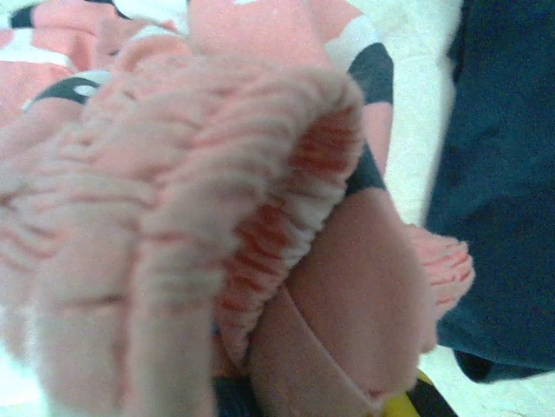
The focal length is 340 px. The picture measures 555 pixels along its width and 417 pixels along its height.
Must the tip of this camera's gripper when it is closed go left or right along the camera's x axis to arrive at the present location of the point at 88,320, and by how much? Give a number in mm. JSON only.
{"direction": "left", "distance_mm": 27}

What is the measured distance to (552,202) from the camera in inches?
8.09

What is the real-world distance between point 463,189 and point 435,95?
61mm

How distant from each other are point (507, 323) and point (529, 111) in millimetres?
135

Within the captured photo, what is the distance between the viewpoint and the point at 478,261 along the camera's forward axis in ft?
0.715

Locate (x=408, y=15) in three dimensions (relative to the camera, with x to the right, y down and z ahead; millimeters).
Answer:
(80, -115, 200)

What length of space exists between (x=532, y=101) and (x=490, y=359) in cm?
16.5

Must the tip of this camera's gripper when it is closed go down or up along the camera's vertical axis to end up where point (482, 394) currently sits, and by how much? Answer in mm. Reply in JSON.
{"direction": "down", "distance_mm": 102}

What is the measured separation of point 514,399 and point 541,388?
1.9cm

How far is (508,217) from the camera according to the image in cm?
21.0

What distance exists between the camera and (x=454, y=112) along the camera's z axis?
20.5 cm

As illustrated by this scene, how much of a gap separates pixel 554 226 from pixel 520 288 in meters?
0.044

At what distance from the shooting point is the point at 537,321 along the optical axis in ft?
0.713

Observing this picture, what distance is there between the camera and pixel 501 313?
22.3 cm

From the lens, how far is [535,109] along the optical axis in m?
0.197

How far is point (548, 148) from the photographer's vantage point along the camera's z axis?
0.657ft

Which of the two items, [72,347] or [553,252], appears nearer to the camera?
[72,347]

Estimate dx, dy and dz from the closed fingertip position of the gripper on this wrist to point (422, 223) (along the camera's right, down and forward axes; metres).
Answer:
(0.098, -0.026, 0.135)

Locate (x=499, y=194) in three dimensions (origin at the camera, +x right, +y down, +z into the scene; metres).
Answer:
(0.140, -0.010, 0.208)

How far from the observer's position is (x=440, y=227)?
8.64 inches

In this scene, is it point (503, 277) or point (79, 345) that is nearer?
point (79, 345)

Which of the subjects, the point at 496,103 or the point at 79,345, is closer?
the point at 79,345

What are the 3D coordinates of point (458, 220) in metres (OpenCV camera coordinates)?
(0.117, 0.007, 0.215)

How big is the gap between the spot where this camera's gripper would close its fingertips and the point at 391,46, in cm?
18.8

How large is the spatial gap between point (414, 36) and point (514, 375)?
0.232m
